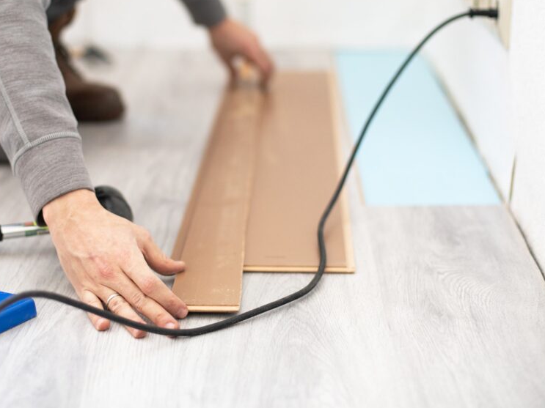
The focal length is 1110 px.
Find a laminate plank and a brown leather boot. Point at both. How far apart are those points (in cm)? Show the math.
Laminate plank: at (219, 209), depth ≈ 189.9 cm
Brown leather boot: at (83, 89), depth ≈ 234.1 cm
Gap in the image plane ≈ 37.6 cm
Depth gap = 234.1 - 189.9 = 44.2 cm
Total distance = √(gap in the image plane² + depth gap²) = √(37.6² + 44.2²) = 58.0 cm
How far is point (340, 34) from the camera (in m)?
3.074
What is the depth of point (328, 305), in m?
1.628
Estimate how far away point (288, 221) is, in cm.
185.7
